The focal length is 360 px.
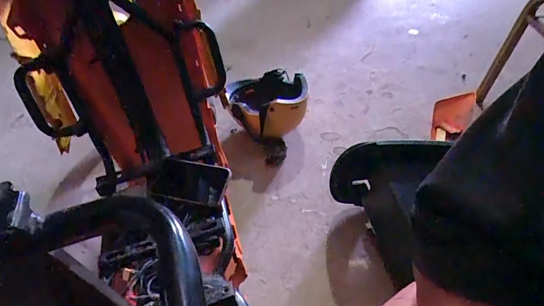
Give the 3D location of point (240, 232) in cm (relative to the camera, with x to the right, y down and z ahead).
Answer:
(-7.3, 18.5, 83.6)

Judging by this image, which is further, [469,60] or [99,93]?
[469,60]

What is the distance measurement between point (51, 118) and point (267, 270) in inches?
21.01

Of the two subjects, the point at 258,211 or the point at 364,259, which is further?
the point at 258,211

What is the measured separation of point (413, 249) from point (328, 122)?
450mm

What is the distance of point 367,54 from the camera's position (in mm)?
1283

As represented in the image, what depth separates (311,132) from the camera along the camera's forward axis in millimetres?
1059

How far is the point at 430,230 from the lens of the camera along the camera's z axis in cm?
75.5

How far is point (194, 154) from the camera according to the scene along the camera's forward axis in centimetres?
69.1

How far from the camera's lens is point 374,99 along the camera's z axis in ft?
3.820

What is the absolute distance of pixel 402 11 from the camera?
148.3 cm

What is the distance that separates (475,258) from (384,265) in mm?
201

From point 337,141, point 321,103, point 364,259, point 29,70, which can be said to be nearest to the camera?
point 29,70

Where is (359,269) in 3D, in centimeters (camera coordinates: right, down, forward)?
(18.8, 25.2, 77.2)

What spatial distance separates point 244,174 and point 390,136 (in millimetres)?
438

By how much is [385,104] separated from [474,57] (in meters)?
0.405

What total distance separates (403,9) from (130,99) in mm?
1248

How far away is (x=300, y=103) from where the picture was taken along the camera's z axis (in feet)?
3.050

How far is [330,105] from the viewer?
1158 millimetres

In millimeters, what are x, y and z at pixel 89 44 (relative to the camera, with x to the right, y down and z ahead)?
(-320, -190, 626)

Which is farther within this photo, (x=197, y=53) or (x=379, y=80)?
(x=379, y=80)

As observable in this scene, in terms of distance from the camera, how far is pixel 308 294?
74.3 cm

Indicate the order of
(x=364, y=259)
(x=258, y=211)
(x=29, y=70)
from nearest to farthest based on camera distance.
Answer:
(x=29, y=70)
(x=364, y=259)
(x=258, y=211)
